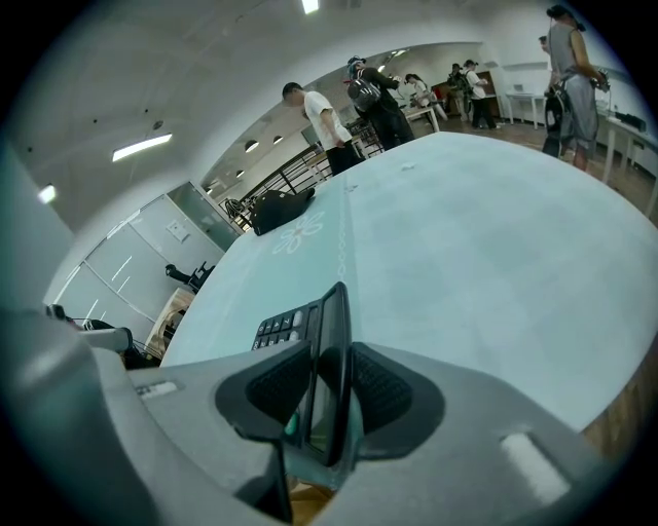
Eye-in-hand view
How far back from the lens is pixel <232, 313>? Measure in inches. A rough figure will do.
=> Around 11 in.
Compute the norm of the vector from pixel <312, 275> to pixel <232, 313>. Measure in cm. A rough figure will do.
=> About 21 cm.
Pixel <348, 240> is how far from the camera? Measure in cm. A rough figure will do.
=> The camera is 25 cm from pixel <348, 240>.
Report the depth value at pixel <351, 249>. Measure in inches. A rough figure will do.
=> Pixel <351, 249> sits about 9 in away.
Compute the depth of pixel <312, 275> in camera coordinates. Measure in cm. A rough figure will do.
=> Approximately 23 cm.
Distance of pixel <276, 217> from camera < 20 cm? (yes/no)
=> No.
